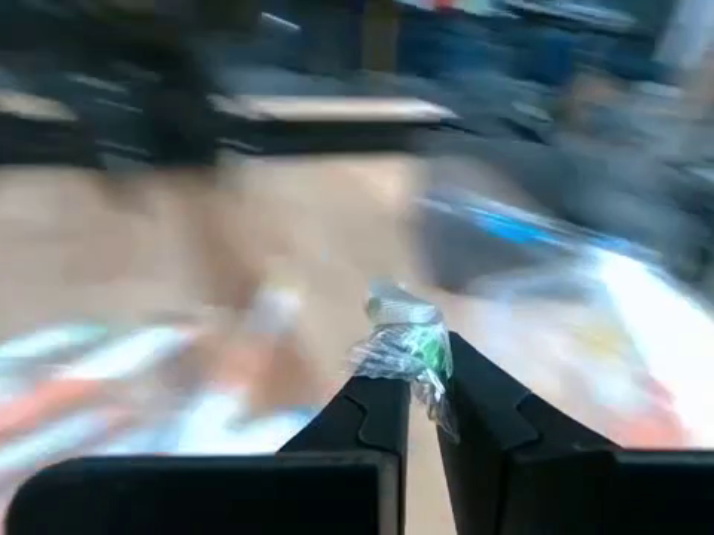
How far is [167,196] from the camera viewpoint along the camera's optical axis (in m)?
0.449

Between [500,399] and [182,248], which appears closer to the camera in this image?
[500,399]

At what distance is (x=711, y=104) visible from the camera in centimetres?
307.4

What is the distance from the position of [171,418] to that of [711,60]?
4.032 metres

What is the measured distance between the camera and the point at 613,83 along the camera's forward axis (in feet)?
11.627

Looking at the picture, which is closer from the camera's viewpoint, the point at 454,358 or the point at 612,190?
the point at 454,358

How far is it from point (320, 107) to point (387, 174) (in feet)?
0.608

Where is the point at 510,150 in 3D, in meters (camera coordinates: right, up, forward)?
(0.193, 0.146, 0.590)

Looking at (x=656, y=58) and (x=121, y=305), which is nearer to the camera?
(x=121, y=305)

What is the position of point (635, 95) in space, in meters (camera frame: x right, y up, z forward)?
(2.114, 1.302, 3.512)

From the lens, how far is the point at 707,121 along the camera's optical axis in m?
3.120

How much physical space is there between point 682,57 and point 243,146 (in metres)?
3.993

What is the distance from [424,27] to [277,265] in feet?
11.586

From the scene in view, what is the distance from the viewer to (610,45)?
342.2 cm

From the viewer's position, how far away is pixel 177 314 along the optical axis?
1.083 ft

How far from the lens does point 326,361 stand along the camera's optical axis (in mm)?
313

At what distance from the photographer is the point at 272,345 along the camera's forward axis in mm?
317

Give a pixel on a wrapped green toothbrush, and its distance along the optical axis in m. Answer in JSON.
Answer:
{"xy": [411, 352], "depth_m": 0.092}
